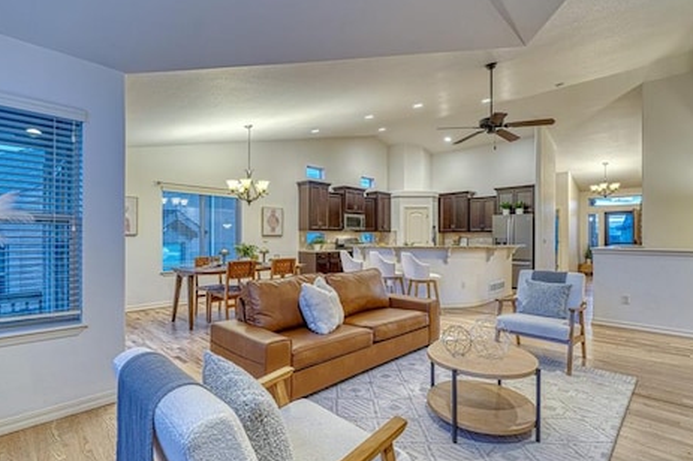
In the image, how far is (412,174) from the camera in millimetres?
9903

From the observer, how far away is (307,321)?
3.18m

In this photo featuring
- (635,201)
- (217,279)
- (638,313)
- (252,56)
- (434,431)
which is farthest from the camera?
(635,201)

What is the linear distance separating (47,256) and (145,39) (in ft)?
5.27

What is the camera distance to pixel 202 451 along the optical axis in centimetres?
85

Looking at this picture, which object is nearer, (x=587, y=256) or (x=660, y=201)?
(x=660, y=201)

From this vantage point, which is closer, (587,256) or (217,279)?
(217,279)

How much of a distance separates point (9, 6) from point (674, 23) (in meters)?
5.48

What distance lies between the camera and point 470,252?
20.8 feet

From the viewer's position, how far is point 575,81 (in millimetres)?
5247

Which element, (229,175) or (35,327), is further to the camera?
(229,175)

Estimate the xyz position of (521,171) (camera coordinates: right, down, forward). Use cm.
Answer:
(416, -140, 882)

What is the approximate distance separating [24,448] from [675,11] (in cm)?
617

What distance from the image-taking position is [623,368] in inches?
136

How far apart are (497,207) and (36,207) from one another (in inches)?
346

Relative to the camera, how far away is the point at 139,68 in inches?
113

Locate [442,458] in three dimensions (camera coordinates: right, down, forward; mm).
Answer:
(543, 1286, 2096)

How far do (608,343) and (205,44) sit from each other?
5007 millimetres

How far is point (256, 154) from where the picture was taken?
25.6 ft

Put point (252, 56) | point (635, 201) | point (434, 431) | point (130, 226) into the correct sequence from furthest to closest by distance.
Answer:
point (635, 201)
point (130, 226)
point (252, 56)
point (434, 431)

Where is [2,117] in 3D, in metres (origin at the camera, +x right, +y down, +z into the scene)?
(-2.17, -0.71, 2.44)

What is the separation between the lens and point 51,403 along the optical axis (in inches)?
101

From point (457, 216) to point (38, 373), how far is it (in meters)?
8.96
